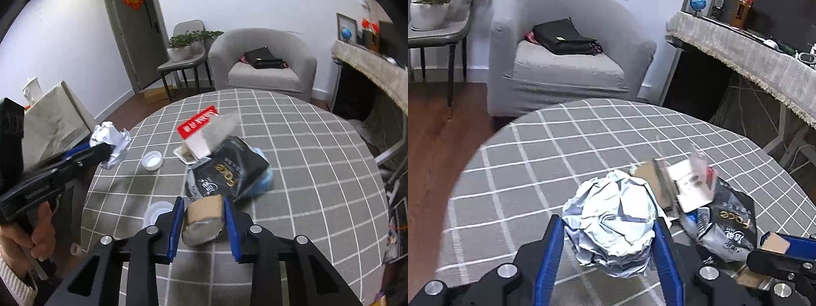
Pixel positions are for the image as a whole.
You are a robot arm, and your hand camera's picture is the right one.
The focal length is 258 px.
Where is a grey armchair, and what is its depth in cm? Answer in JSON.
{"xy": [563, 55], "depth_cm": 109.9}
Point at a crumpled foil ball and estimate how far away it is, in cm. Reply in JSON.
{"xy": [613, 221], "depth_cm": 11.0}
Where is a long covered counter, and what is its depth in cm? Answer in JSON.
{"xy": [798, 85], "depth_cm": 74.8}
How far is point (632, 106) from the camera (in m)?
0.422
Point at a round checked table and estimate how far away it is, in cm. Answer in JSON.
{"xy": [567, 148], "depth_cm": 29.1}
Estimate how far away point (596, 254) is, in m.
0.110
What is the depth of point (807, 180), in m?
0.943
